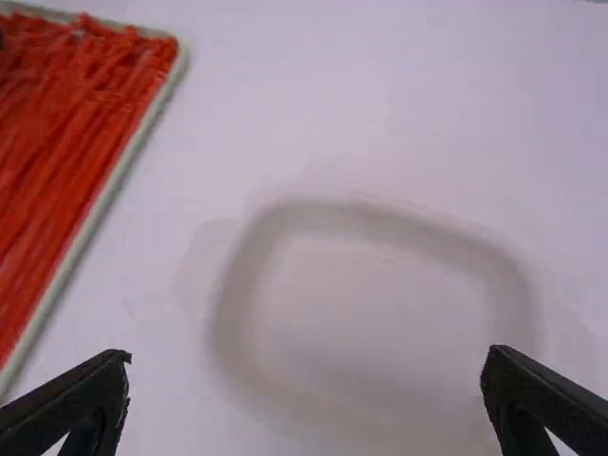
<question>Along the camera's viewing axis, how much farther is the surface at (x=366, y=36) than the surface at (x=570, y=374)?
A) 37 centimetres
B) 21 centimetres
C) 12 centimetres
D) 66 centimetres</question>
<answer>C</answer>
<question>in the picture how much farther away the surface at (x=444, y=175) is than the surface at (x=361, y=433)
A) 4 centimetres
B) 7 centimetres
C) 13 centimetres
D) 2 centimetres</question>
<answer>B</answer>
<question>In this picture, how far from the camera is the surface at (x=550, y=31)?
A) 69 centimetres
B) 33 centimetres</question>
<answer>B</answer>
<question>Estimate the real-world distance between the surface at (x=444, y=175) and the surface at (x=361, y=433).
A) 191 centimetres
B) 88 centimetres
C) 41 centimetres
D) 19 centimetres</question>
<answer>D</answer>
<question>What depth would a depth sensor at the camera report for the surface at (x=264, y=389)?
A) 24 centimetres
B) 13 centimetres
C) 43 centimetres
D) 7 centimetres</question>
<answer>A</answer>
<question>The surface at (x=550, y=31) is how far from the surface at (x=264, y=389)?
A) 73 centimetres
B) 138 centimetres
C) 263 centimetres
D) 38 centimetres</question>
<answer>D</answer>
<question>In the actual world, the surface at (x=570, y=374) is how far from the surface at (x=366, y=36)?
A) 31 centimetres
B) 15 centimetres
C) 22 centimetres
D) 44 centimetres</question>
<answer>A</answer>
